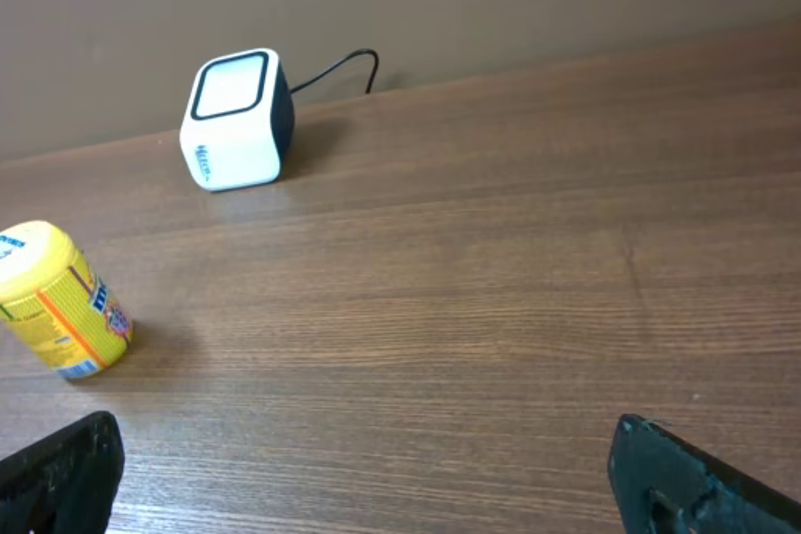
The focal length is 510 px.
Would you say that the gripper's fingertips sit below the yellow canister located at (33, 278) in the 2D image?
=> yes
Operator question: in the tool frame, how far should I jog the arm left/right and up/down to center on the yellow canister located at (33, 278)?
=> left by 7.3 inches / down by 2.3 inches
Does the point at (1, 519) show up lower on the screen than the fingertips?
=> yes
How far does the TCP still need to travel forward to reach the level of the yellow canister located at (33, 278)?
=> about 6.8 inches
